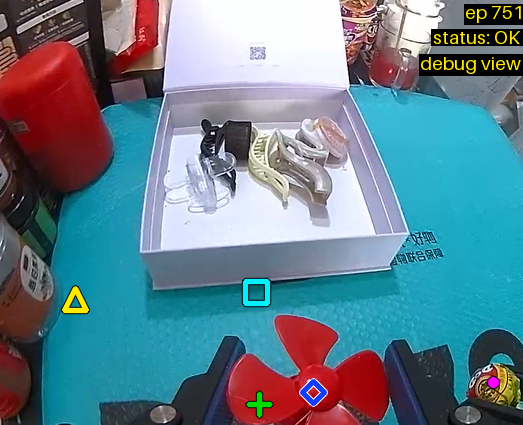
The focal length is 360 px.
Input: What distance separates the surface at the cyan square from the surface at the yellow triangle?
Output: About 0.173 m.
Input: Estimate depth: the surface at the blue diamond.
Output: About 0.090 m.
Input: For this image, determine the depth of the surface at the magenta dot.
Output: About 0.121 m.
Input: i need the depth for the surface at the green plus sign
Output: About 0.088 m.
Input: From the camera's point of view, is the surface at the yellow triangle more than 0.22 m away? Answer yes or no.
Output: Yes.
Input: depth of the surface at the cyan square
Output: About 0.304 m.
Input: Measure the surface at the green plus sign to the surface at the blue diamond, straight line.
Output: About 0.016 m.
